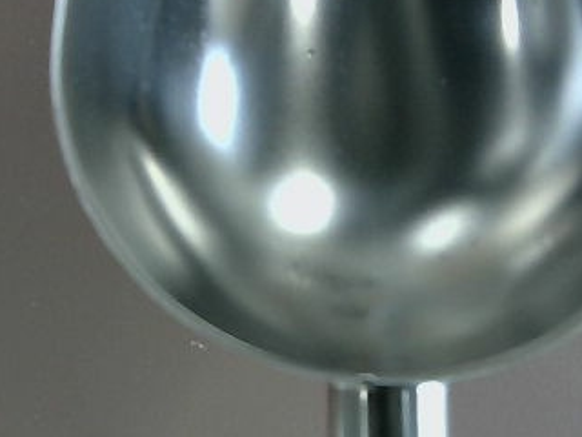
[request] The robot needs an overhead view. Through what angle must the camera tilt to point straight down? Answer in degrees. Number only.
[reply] 6
